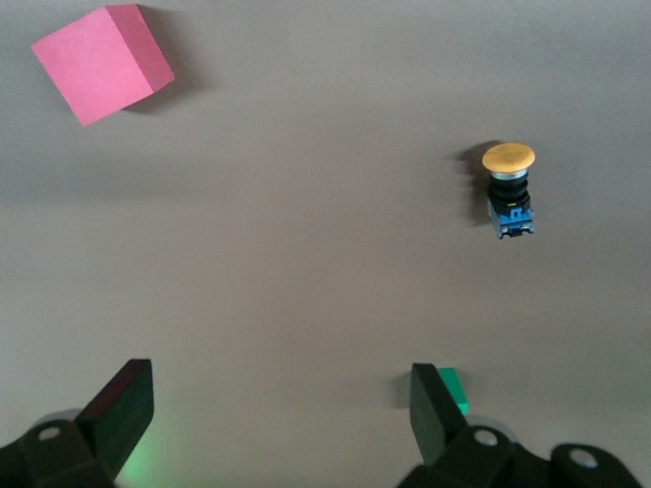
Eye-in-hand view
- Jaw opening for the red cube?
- 3.1 in
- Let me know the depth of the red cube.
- 11.3 in
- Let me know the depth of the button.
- 14.1 in
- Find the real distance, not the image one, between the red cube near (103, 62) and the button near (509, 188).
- 12.5 in
